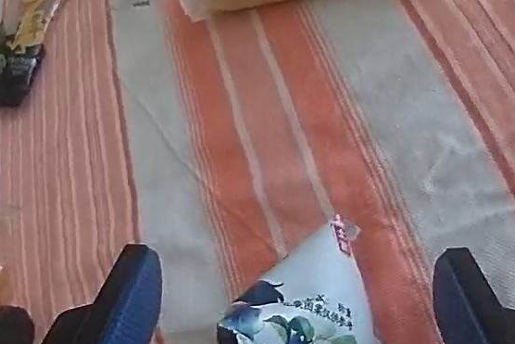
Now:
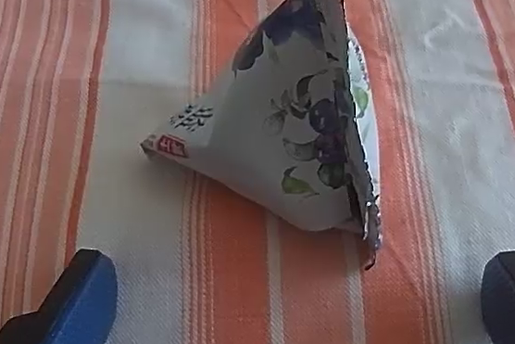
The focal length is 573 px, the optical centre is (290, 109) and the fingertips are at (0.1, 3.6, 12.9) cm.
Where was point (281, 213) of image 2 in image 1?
out of view
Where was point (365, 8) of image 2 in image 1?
[360, 173]
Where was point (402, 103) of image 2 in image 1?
[421, 271]
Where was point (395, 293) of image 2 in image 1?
out of view
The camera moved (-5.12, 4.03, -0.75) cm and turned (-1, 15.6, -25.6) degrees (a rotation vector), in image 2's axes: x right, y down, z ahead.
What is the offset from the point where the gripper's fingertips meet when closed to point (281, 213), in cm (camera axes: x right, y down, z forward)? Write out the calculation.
Match in image 1: out of view, so can't triangulate
Estimated depth ≈ 11.7 cm
Right of the camera = (x - centre x) × depth / focal length = (281 - 290) × 11.7 / 573 = -0.2 cm
Down from the camera = (y - centre y) × depth / focal length = (213 - 109) × 11.7 / 573 = 2.1 cm
From the fingertips = (right, down, depth) - fingertips = (-0.2, 2.1, 11.7) - (0.1, 3.6, 12.9) = (-0.3, -1.5, -1.2) cm
Would closing now pinch that exact spot? maybe
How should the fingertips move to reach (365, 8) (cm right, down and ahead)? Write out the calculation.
Match in image 1: (360, 173)
Lens distortion: small
Without the rotation = (360, 173) rotated by (1, -15.6, 25.6) degrees = (175, 153)
Disparity in x = 175 - 365 = -190 px
Pixels from centre = 175 - 290 = -115 px
Depth = (focal length × move right - pixels from centre × move ahead) / disparity = (573 × (-5.12) - (-115) × (-0.75)) / (-190) = (-2933.76 - 86.25) / (-190) = -3020.01 / (-190) = 15.9 cm
Right of the camera = (x - centre x) × depth / focal length = (365 - 290) × 15.9 / 573 = 2.1 cm
Down from the camera = (y - centre y) × depth / focal length = (8 - 109) × 15.9 / 573 = -2.8 cm
From the fingertips = (right, down, depth) - fingertips = (2.1, -2.8, 15.9) - (0.1, 3.6, 12.9) = (2.0, -6.4, 3.0) cm
Would closing now pinch that exact spot? no
